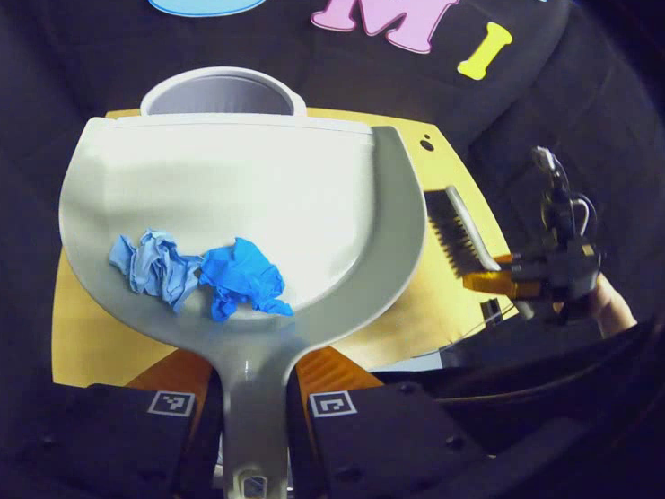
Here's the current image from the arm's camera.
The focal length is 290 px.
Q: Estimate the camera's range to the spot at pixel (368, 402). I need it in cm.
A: 7.7 centimetres
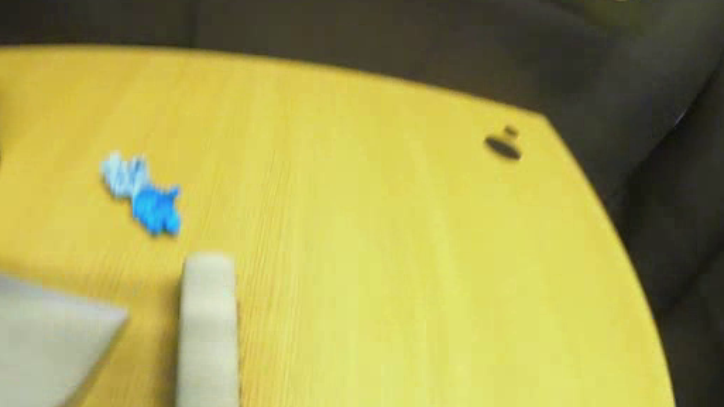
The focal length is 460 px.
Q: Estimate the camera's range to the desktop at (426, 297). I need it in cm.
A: 34.4 centimetres
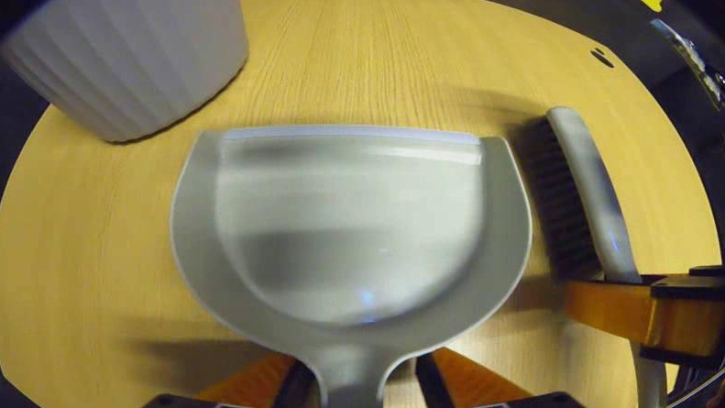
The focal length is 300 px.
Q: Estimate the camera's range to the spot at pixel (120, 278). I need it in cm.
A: 12.2 centimetres
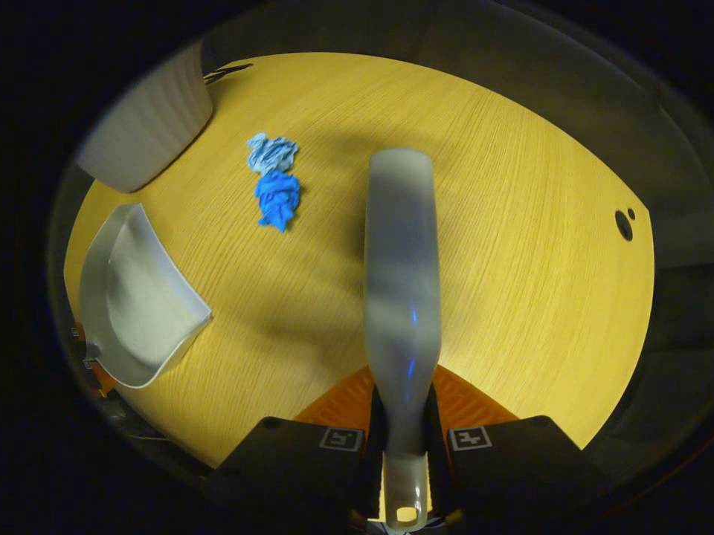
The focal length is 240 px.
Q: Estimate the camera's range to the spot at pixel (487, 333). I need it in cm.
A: 15.5 centimetres
